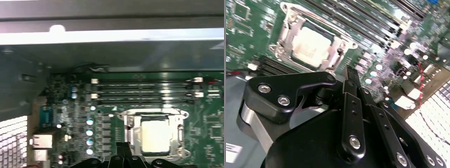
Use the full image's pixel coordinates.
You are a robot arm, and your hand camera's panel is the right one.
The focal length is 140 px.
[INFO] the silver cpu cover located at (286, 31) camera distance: 0.169 metres
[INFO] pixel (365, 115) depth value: 0.101 metres
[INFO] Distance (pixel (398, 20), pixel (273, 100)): 0.165 metres
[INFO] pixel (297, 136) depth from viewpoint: 0.061 metres
